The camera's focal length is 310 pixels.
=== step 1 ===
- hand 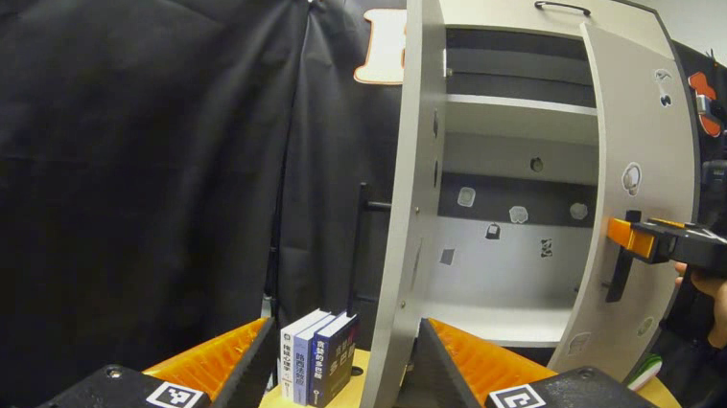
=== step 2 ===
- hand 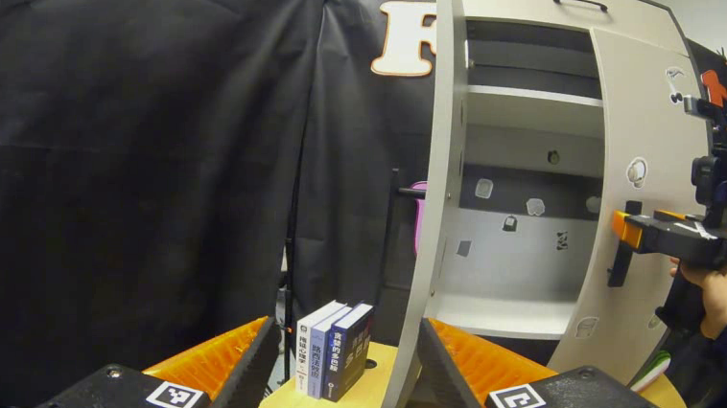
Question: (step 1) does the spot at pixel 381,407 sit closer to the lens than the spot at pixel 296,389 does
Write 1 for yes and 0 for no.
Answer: 1

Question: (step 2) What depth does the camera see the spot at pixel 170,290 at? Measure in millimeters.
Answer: In camera coordinates, the spot at pixel 170,290 has a depth of 487 mm.

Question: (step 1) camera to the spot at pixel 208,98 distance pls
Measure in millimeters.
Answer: Along the camera's viewing axis, the spot at pixel 208,98 is 525 mm out.

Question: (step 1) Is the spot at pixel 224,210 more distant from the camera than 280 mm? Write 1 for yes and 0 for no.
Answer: 1

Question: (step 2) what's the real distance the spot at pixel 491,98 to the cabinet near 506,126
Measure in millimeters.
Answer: Taking depth into account, the spot at pixel 491,98 and the cabinet near 506,126 are 215 mm apart.

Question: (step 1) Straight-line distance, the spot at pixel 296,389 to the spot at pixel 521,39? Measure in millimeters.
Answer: The segment joining the spot at pixel 296,389 and the spot at pixel 521,39 has a length of 969 mm.

